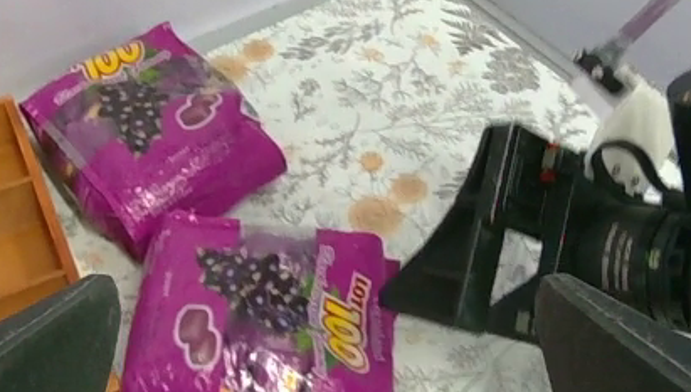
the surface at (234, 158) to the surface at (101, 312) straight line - 377 mm
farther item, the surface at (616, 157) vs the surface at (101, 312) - the surface at (616, 157)
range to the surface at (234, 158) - 510 mm
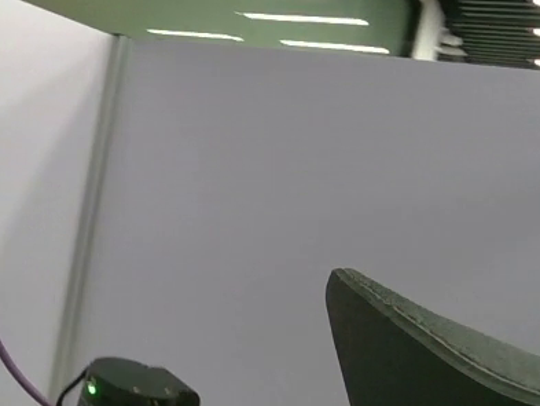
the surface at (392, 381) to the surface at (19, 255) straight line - 1071 mm
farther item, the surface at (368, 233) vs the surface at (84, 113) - the surface at (84, 113)
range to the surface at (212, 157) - 1088 mm
